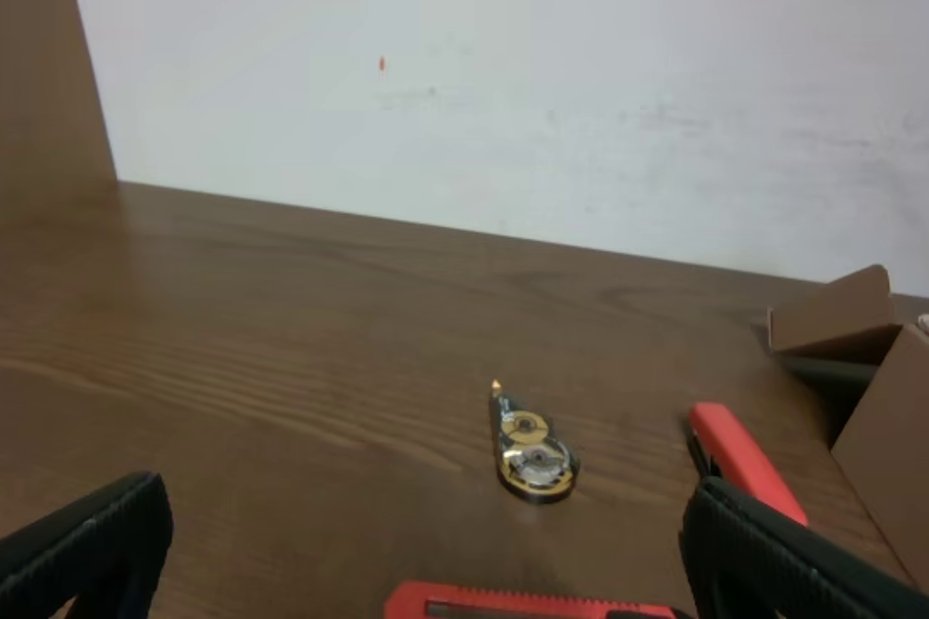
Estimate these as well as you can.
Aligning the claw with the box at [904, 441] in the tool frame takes 10 inches right and 5 inches down.
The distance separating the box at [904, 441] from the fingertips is 13 inches.
